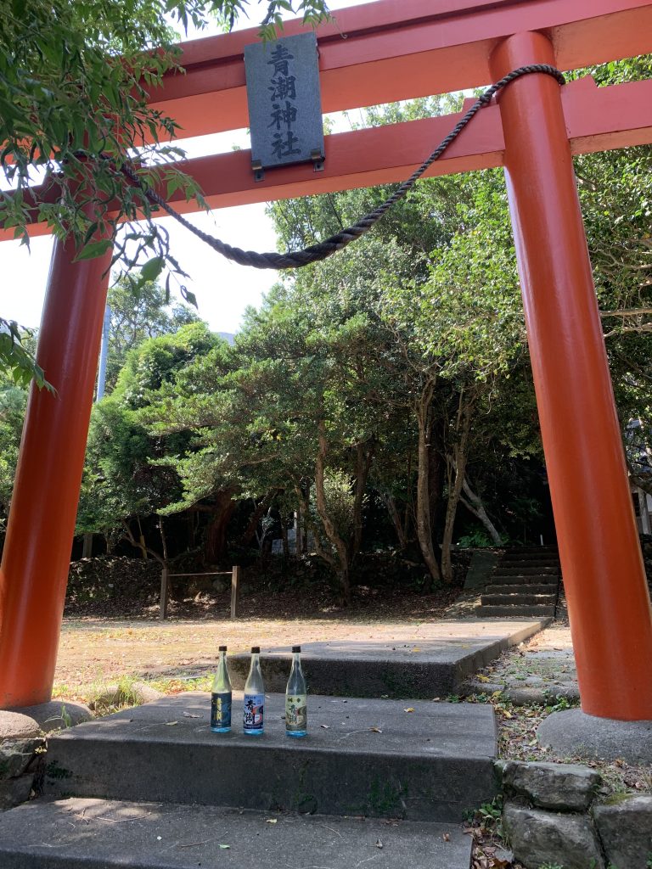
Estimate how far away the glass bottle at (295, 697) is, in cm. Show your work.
Edge pixels: (296, 645), (296, 737)
Actual span ≈ 38.7 cm
Span in the image = 737 - 645 = 92 px
Focal length ≈ 600 px
Distance = focal length · actual span / span in the image = 600 · 38.7 / 92 = 252.4 cm
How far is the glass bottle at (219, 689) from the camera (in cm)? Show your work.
Edge pixels: (222, 645), (220, 733)
Actual span ≈ 38.5 cm
Span in the image = √((222 - 220)² + (733 - 645)²) = 88 px
Distance = focal length · actual span / span in the image = 600 · 38.5 / 88 = 262.5 cm
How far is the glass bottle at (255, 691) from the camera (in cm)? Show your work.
Edge pixels: (255, 646), (253, 735)
Actual span ≈ 37.9 cm
Span in the image = √((255 - 253)² + (735 - 646)²) = 89 px
Distance = focal length · actual span / span in the image = 600 · 37.9 / 89 = 255.5 cm
